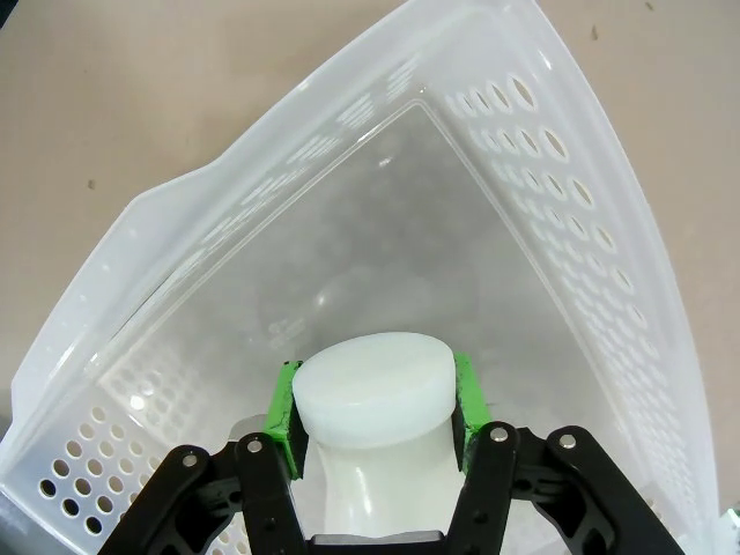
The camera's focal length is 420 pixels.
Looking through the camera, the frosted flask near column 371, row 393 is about 4.7 in away.
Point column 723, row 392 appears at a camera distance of 7.3 in.
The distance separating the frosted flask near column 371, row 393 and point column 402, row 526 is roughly 2.0 in.
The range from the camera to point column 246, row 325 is 6.2 in.
